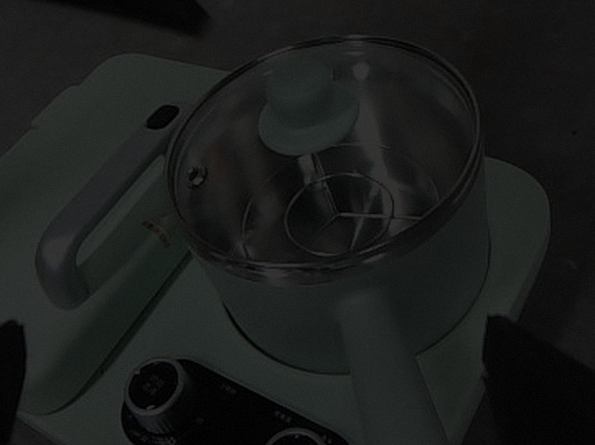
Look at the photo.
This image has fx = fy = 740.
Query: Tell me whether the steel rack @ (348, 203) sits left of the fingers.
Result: no
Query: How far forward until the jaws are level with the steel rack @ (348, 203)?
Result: ~24.2 cm
